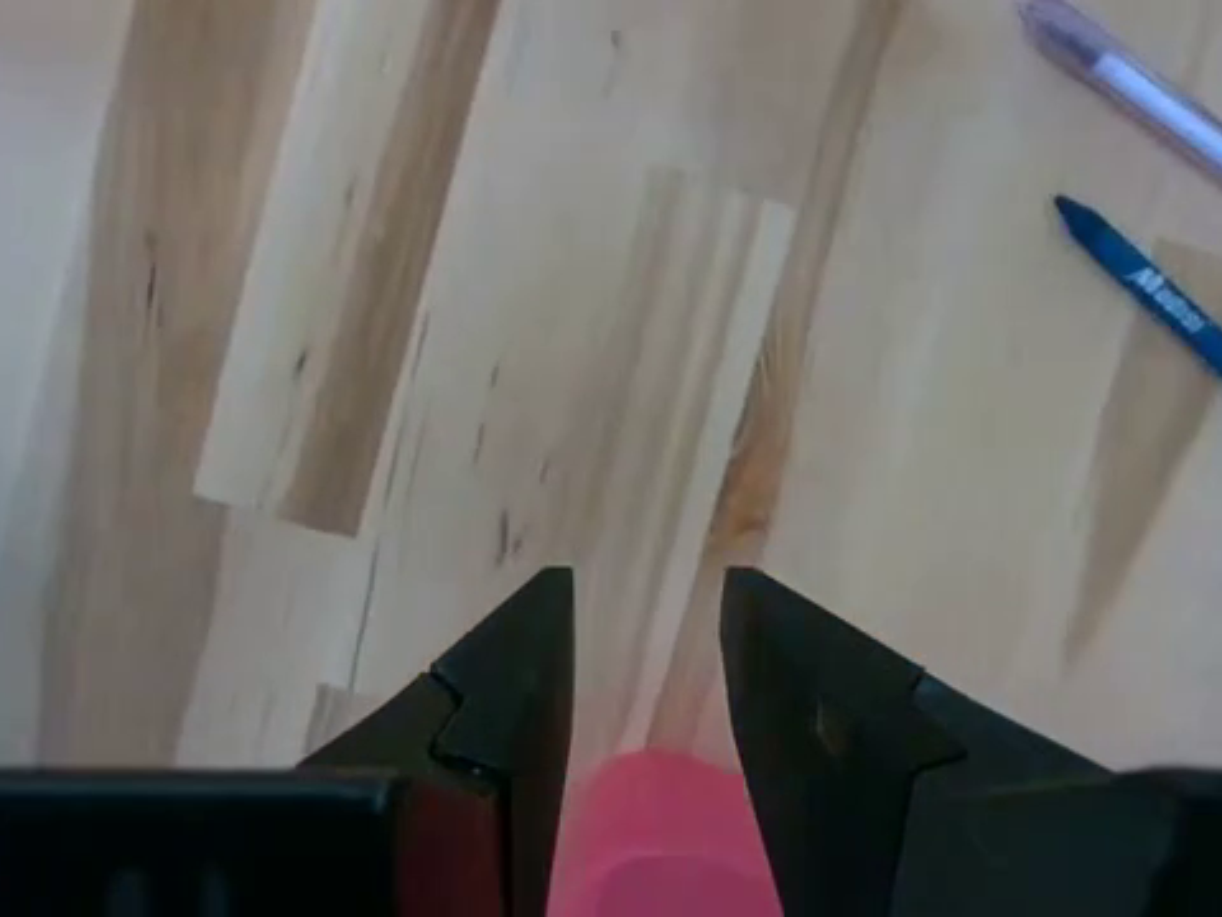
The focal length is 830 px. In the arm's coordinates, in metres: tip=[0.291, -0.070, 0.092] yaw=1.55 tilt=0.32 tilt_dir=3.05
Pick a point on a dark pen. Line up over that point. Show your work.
Dark pen: pixel (1131, 268)
Spot straight below the gripper: (616, 526)
Offset right in the picture ≈ 0.134 m
Offset up in the picture ≈ 0.067 m
Picture right, in the arm's axes = (cos(yaw), sin(yaw)) = (cos(1.55), sin(1.55)) = (0.021, 1.000)
Picture up, in the arm's axes = (-sin(yaw), cos(yaw)) = (-1.000, 0.021)
Move = offset right × picture right + offset up × picture up = 0.134 × (0.021, 1.000) + 0.067 × (-1.000, 0.021) = (-0.064, 0.135) m
Target = tip + move = (0.291, -0.070) + (-0.064, 0.135) = (0.227, 0.065) m
Distance to move = √((-0.064)² + 0.135²) = 0.149 m
Already lined up (within 0.02 m)? 0.149 ≥ 0.02, so no
